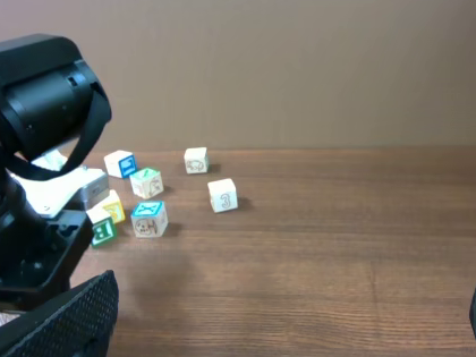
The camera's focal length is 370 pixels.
**Question:** How much does the wrist need to advance for the fingertips to be even with the baseball cube located at (x=151, y=222) in cm? A rough figure will do.
**Answer:** about 27cm

**Question:** How should I move, left or right, to get my gripper in line with the baseball cube located at (x=151, y=222)?
**Answer:** left

